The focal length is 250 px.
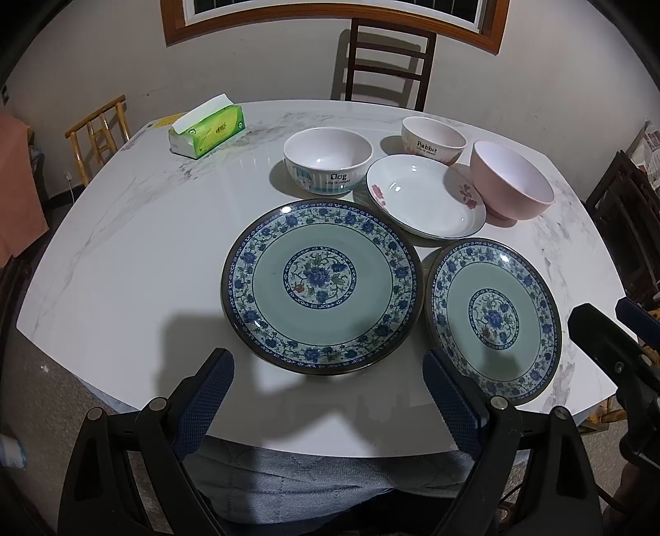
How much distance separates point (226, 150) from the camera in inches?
15.53

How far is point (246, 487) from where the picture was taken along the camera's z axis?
0.180 metres

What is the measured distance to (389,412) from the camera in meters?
0.194

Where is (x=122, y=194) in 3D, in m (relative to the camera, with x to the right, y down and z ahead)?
(-0.392, -0.163, 0.344)

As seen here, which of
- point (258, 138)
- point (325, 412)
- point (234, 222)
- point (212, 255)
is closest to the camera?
point (325, 412)

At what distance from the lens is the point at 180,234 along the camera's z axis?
0.288 m

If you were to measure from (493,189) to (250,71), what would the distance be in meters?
1.138

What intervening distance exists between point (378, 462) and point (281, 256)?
0.770 feet

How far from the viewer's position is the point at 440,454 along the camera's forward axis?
187mm

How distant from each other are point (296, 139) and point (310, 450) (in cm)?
35.7

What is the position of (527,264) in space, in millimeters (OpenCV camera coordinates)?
(255, -20, 253)

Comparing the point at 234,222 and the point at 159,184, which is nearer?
the point at 234,222

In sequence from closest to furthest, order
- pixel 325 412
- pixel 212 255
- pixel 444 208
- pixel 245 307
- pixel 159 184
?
1. pixel 325 412
2. pixel 245 307
3. pixel 212 255
4. pixel 444 208
5. pixel 159 184

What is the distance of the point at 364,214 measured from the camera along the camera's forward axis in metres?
0.282

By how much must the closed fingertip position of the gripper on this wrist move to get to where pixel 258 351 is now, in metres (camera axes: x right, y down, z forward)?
(-0.057, 0.024, 0.067)

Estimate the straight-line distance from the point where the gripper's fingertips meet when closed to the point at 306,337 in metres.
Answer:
0.093

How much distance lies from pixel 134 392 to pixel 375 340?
249 mm

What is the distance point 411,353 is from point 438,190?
0.820ft

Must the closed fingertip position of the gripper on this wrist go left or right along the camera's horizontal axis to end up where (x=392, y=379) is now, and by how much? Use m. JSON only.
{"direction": "right", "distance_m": 0.057}

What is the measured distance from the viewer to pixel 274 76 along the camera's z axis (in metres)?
0.849

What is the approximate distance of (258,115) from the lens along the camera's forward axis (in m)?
0.480

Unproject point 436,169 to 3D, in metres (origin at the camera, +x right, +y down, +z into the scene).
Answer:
(0.166, -0.171, 0.340)

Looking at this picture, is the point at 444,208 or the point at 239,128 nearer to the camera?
the point at 444,208

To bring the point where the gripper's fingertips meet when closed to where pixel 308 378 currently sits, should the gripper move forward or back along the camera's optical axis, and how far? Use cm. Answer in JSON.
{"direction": "forward", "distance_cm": 7.8}

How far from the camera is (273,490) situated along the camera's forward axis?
0.592 ft

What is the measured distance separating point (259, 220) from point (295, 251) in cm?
5.5

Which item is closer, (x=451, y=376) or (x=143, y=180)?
(x=451, y=376)
